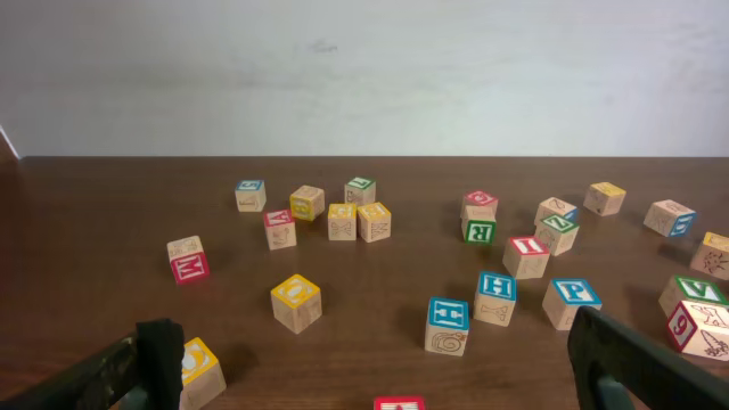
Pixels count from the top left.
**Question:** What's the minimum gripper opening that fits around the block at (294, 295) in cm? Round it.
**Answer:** 4

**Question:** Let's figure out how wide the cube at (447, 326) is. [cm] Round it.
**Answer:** 3

